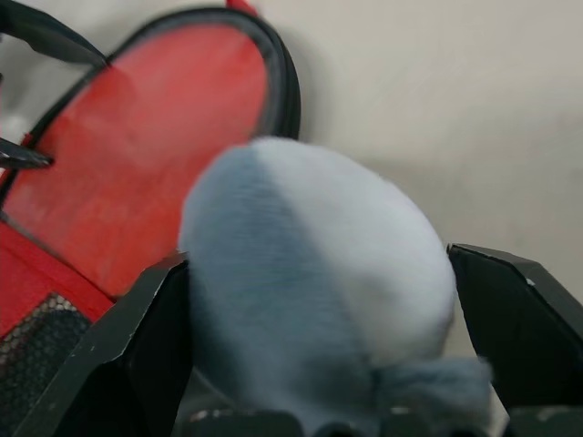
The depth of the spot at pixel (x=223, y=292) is seventy-six millimetres.
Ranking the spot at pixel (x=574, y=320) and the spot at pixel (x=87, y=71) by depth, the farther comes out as the spot at pixel (x=87, y=71).
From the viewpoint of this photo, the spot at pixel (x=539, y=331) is sixty-five millimetres away.
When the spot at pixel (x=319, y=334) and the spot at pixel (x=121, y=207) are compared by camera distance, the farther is the spot at pixel (x=121, y=207).
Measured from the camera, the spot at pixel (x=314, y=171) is eighty-four millimetres away.
